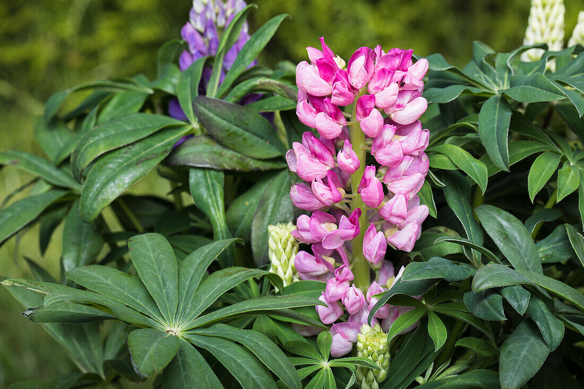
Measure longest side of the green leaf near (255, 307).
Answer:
around 2.9 inches
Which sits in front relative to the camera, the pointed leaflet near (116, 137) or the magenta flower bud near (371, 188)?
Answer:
the magenta flower bud
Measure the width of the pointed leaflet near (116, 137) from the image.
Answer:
around 0.7 inches
